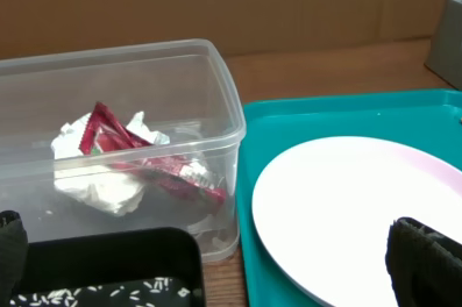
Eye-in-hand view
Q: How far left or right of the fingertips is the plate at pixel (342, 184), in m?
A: right by 0.120 m
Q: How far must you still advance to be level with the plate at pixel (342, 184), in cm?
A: about 19.7 cm
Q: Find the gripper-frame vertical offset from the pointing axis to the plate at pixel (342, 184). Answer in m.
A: down by 0.144 m
